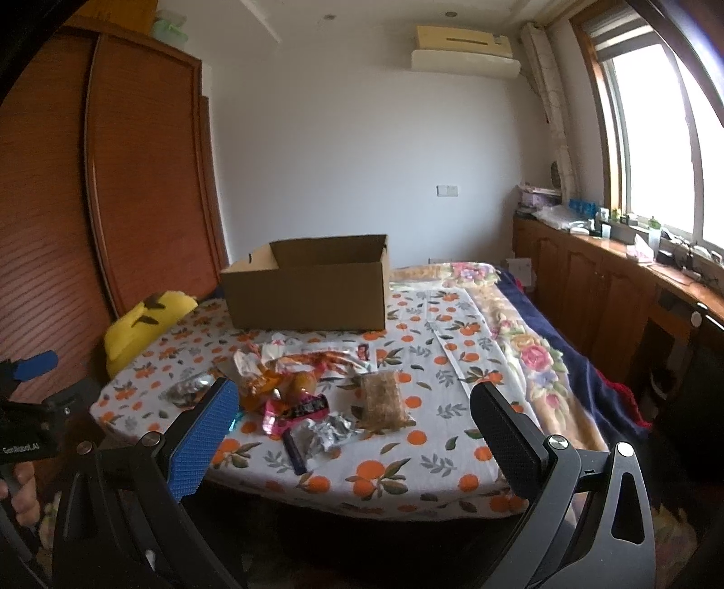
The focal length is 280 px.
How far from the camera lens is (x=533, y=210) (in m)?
1.701

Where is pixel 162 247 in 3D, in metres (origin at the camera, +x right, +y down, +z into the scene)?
(-0.790, -0.216, 0.932)

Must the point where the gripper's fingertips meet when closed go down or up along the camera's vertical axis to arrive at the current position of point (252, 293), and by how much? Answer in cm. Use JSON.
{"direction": "up", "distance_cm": 4.8}

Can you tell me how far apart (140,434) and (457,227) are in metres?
2.303

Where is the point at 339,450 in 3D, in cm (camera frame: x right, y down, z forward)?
(-1.6, 15.5, 25.8)

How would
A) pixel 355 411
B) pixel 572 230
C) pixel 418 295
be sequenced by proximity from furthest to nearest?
pixel 572 230
pixel 418 295
pixel 355 411

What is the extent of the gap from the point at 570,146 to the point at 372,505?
233.0 cm

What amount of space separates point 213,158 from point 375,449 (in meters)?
2.607

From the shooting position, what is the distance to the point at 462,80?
1591 millimetres

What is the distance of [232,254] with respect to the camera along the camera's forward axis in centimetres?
239.2

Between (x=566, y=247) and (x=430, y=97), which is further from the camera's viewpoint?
(x=430, y=97)

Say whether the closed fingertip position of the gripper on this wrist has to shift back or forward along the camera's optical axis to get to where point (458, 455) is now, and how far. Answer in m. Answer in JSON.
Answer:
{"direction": "forward", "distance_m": 0.105}

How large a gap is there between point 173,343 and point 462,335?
557mm

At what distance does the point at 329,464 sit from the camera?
0.794 ft

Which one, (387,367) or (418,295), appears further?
(418,295)

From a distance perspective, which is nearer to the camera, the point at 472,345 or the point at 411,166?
the point at 472,345

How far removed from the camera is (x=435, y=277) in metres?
1.390

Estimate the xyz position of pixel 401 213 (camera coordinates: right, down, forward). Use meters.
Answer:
(0.367, -0.687, 2.119)

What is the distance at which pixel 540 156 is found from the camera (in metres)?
1.743

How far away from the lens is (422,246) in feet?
7.245

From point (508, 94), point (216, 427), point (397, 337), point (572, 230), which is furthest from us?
point (508, 94)

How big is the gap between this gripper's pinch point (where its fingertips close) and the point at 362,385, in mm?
211

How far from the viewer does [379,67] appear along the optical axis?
1.626 metres

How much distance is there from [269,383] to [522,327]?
88.8 cm

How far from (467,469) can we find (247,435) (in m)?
0.242

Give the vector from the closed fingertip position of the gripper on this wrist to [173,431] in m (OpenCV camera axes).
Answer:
(-0.058, 0.005, -0.062)

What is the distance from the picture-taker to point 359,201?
2.115m
